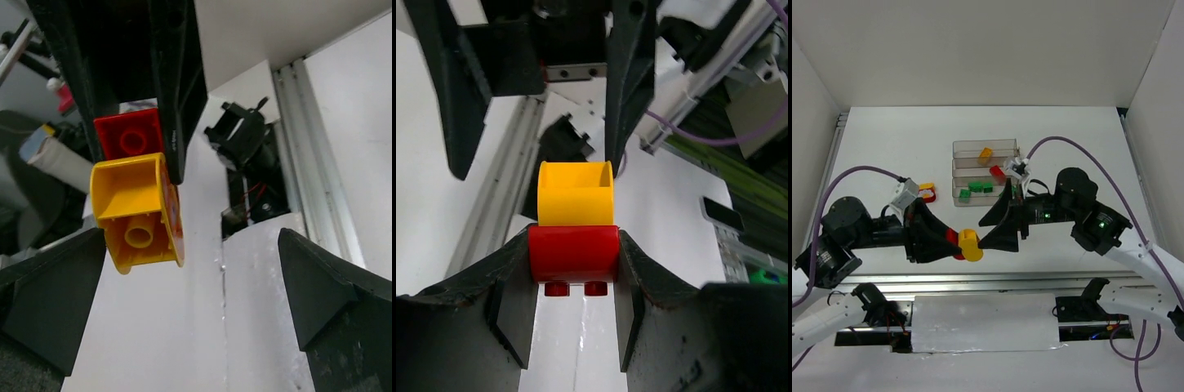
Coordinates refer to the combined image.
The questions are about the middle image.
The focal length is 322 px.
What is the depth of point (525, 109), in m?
0.735
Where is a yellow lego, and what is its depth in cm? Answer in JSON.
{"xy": [576, 193], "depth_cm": 13.4}
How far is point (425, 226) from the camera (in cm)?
46.8
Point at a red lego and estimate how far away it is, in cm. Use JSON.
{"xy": [574, 251], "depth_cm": 11.8}
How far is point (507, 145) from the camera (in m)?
0.643
